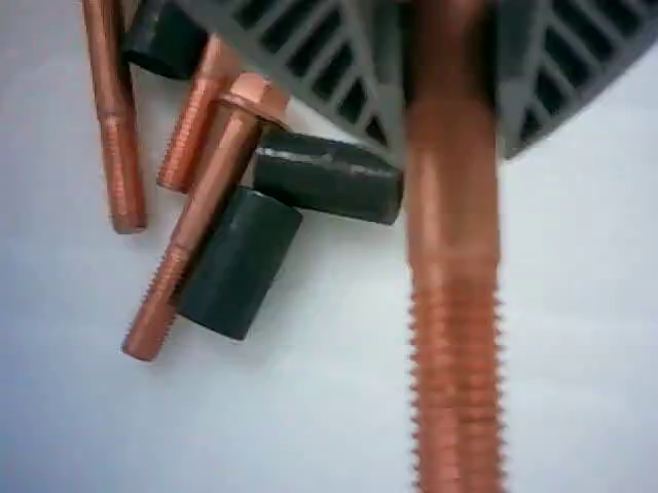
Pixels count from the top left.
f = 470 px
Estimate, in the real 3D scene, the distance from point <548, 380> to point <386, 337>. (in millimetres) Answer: 99
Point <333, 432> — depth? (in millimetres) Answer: 266
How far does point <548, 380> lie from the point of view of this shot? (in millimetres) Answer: 269
